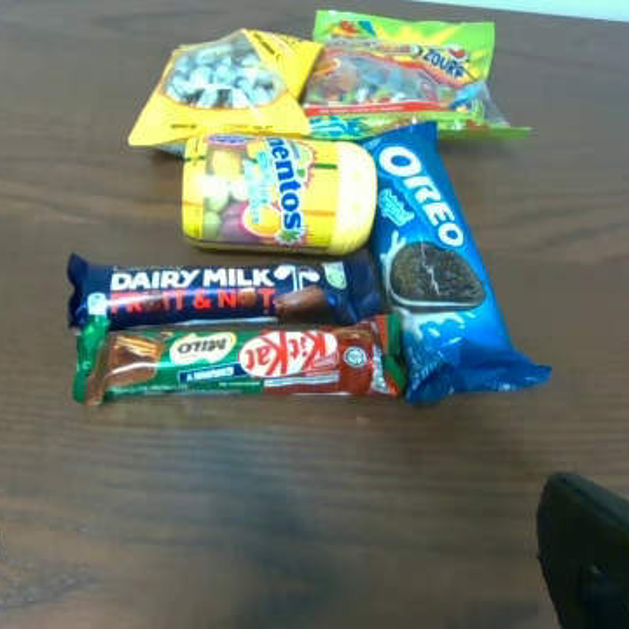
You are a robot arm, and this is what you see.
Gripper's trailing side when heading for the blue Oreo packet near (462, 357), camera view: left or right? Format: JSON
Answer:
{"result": "left"}
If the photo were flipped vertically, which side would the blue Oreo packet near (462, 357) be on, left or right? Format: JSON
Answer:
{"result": "right"}
